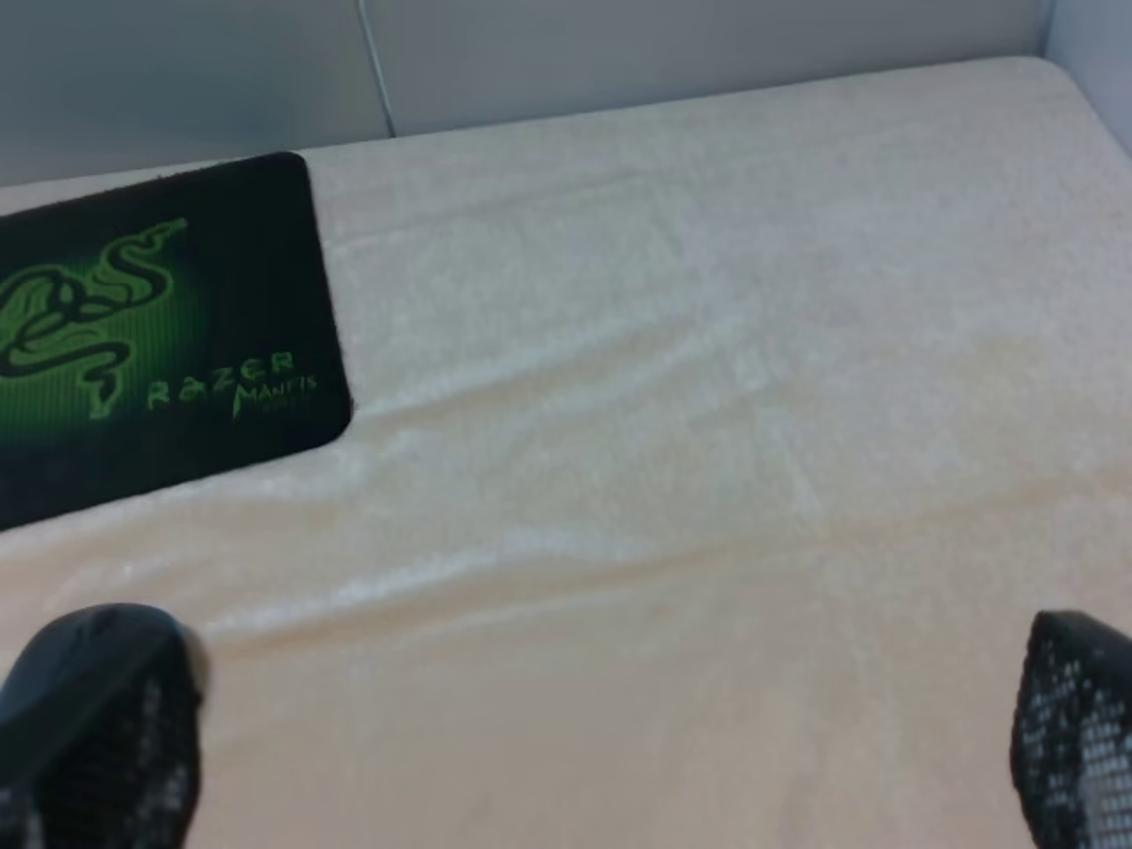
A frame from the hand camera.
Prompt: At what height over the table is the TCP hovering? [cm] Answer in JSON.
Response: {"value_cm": 25.6}

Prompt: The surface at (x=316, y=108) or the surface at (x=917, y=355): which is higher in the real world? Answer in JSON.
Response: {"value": "surface at (x=316, y=108)"}

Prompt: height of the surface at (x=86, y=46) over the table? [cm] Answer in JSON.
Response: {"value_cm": 8.2}

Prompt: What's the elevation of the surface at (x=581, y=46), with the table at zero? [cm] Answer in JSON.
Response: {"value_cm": 4.2}

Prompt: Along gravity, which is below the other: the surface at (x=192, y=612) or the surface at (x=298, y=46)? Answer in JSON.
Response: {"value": "surface at (x=192, y=612)"}

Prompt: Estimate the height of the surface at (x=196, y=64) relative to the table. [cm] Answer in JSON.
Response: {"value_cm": 6.3}

